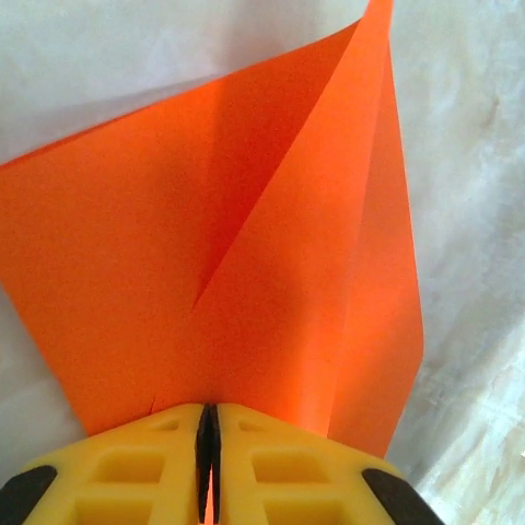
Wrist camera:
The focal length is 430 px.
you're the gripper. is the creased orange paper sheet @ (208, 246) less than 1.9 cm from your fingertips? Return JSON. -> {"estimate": false}
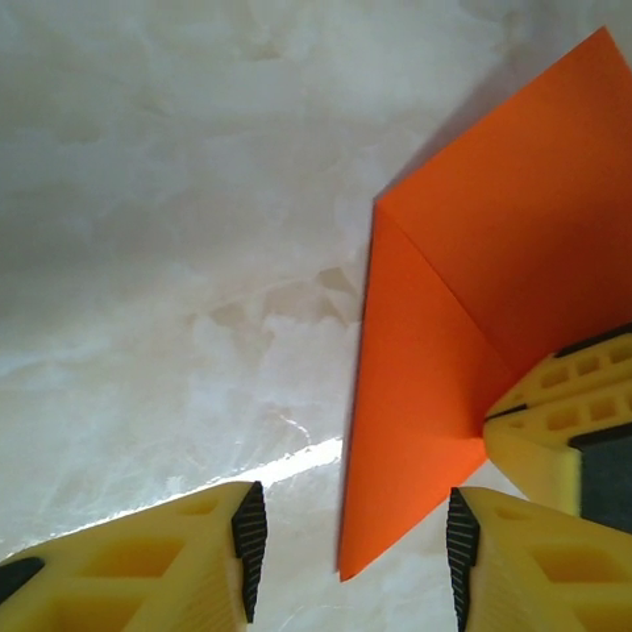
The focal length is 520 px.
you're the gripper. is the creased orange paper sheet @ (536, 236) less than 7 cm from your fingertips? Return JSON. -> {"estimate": false}
